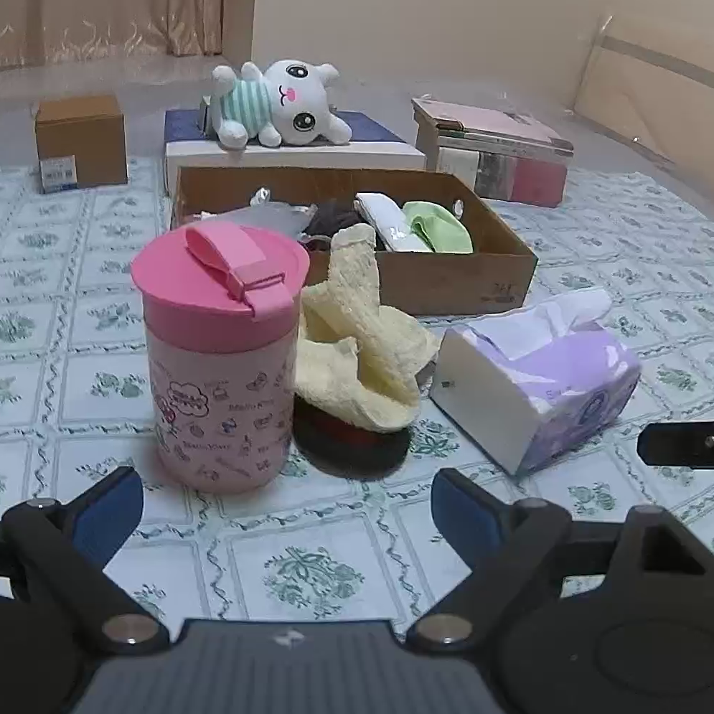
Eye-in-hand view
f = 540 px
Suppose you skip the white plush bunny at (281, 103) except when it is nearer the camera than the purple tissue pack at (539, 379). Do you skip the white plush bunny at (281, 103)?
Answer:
Yes.
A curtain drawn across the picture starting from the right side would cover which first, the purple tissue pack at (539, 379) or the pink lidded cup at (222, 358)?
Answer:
The purple tissue pack.
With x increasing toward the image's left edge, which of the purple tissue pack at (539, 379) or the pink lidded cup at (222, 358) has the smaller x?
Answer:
The purple tissue pack.
